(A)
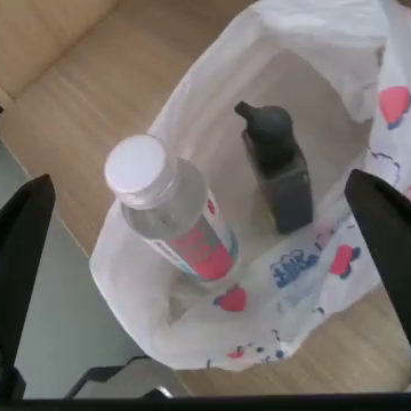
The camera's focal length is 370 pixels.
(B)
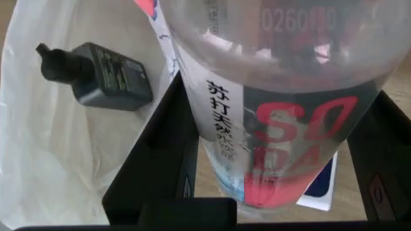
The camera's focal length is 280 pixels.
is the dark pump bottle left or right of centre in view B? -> Left
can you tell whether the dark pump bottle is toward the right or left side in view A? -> Right
